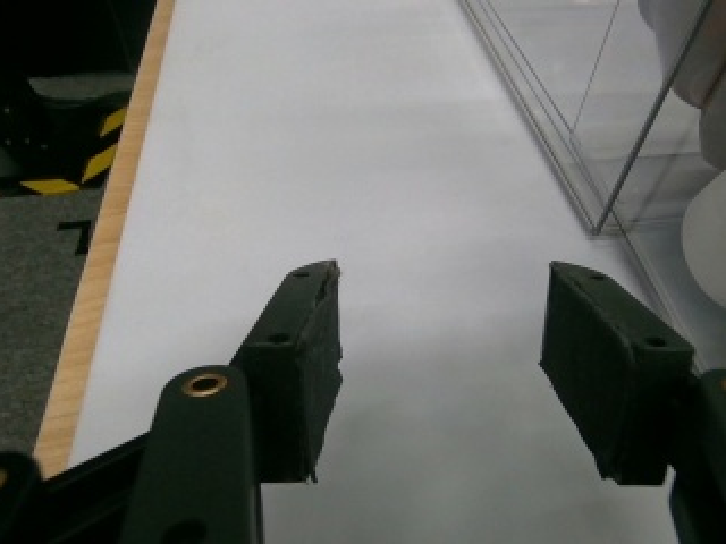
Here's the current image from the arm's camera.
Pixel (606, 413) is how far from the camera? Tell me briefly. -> Approximately 0.090m.
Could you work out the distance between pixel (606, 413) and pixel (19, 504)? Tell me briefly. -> Estimated: 0.090m.
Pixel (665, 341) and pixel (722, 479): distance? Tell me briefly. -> Around 0.026m.
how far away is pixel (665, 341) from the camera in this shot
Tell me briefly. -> 0.083m or so.
